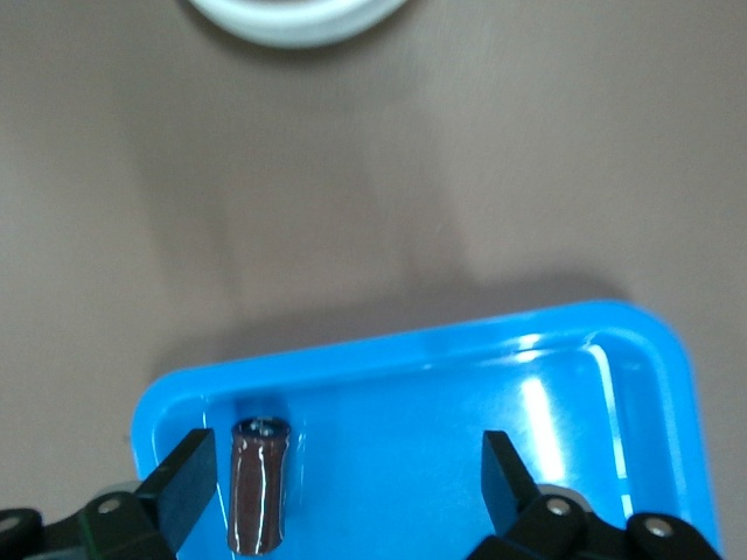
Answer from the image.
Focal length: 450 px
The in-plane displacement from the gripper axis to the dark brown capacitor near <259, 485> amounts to 5 cm left and 4 cm down.
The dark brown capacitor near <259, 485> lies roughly 8 cm from the fingertips.
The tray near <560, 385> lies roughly 12 cm from the fingertips.
